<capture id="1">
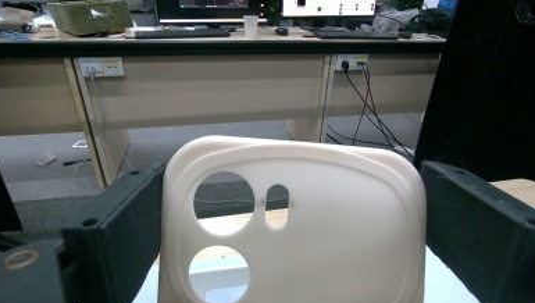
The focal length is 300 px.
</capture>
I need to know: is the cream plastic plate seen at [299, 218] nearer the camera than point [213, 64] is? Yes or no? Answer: Yes
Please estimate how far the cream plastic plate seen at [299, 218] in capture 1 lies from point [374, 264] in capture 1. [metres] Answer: 0.026
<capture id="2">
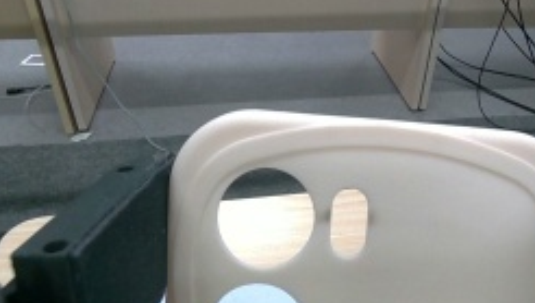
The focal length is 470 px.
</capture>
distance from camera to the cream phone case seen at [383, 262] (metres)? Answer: 0.090
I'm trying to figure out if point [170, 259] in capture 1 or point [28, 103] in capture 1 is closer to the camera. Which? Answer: point [170, 259] in capture 1
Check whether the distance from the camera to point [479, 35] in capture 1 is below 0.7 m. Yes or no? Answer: No
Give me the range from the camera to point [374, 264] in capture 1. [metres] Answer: 0.089
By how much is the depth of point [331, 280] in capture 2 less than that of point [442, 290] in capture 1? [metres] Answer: 0.228
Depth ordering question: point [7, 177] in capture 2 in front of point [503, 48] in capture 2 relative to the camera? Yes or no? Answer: Yes
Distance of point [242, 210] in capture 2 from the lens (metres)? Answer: 0.379
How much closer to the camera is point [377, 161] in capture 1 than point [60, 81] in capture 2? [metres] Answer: 1.433
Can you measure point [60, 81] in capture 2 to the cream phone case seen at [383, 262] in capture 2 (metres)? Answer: 1.587
